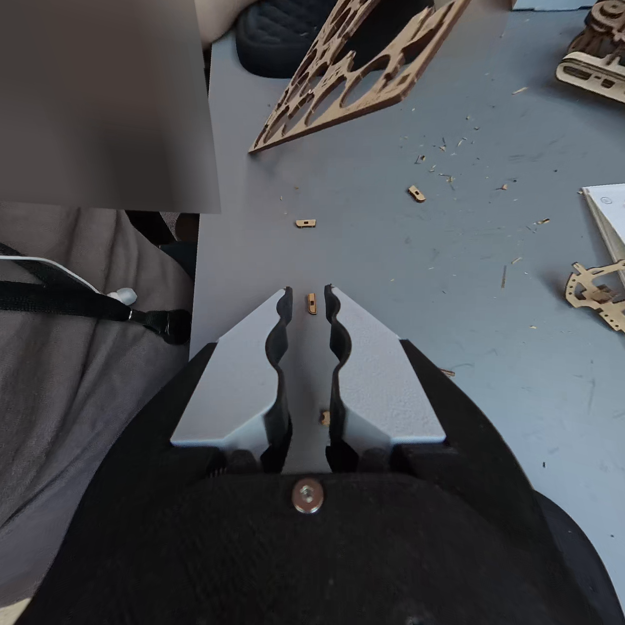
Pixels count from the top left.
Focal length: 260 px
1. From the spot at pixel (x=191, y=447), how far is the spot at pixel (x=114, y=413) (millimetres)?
~170 millimetres
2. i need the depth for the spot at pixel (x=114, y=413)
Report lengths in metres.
~0.185 metres
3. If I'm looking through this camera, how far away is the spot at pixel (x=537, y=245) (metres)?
~0.176 metres
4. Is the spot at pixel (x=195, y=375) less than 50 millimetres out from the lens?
No
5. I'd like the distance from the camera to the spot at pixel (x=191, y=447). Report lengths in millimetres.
~63 millimetres
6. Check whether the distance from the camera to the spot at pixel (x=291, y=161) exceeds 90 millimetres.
Yes
